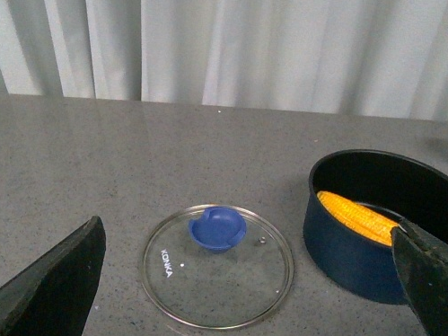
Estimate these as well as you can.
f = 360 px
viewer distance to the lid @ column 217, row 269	394 millimetres.
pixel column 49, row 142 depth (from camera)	612 millimetres.
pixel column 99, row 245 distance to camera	97 millimetres.
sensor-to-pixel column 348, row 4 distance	615 millimetres.
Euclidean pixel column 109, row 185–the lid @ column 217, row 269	215 millimetres.
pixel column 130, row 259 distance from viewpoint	399 millimetres.
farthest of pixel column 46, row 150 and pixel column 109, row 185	Pixel column 46, row 150.
